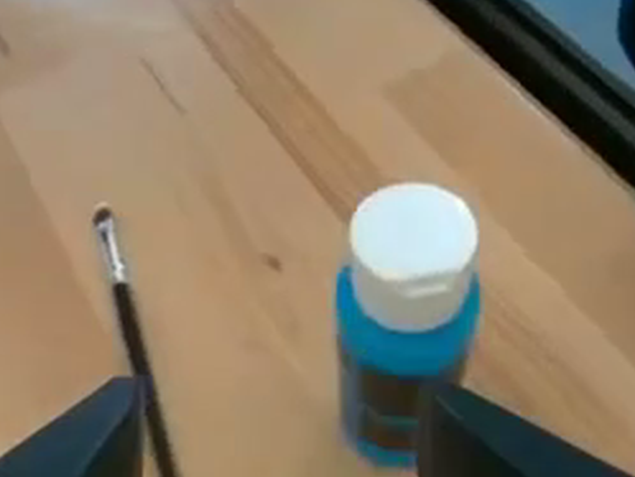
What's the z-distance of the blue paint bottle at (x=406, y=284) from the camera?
Approximately 17 cm

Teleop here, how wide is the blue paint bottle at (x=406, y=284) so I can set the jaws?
Approximately 3 cm

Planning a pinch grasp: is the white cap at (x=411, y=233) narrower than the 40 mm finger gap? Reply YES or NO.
YES

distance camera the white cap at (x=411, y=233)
Approximately 17 cm

